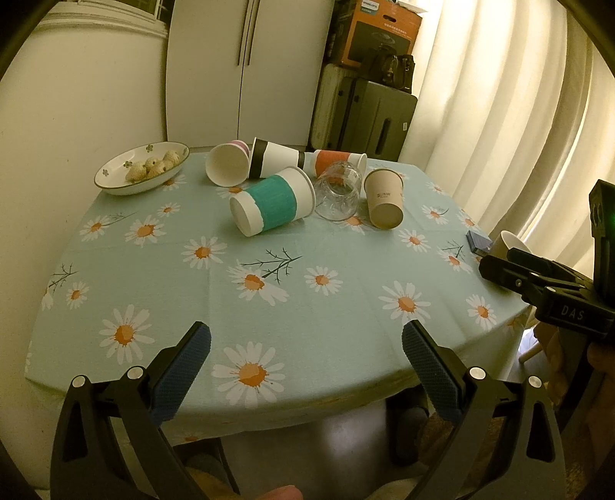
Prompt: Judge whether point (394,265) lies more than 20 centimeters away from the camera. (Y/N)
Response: Y

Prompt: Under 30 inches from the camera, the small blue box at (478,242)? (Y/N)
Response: Y

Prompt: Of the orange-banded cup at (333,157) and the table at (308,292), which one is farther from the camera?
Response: The orange-banded cup

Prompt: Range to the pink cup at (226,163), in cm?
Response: Around 35 centimeters

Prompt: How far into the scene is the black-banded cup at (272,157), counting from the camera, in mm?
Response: Around 362 millimeters

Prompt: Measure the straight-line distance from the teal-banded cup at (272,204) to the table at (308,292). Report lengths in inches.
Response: Around 4 inches

